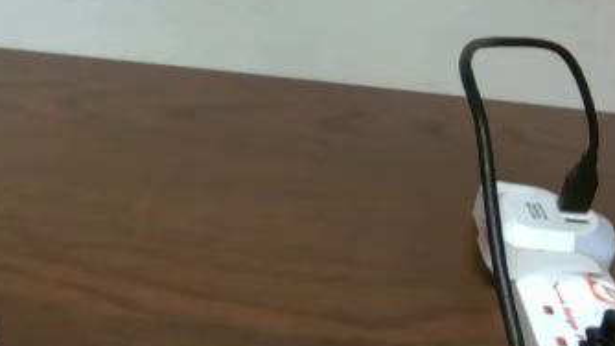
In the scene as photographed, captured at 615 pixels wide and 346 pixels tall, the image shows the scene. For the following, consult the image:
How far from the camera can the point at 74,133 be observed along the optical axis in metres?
0.48

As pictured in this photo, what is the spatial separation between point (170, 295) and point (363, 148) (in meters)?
0.22

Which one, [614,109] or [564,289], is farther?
[614,109]

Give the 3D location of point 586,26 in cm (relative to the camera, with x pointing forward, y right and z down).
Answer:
(57.3, 26.3, -13.9)

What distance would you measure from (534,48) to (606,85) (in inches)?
3.33

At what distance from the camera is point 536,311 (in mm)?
320

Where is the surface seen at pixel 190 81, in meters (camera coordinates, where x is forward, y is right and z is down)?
(0.586, -0.116, -0.090)

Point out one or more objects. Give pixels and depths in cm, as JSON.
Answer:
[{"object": "black plug", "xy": [584, 188], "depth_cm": 33.8}]

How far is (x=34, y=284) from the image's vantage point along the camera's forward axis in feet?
1.08

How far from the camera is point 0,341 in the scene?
294mm

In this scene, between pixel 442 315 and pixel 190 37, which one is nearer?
pixel 442 315

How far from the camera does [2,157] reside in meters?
0.44

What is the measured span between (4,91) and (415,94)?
39.2 centimetres

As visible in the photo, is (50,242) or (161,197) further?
(161,197)

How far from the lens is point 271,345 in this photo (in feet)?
1.01

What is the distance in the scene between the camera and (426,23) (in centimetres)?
57.9

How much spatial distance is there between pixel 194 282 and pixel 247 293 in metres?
0.03

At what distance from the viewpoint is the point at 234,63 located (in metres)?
0.61
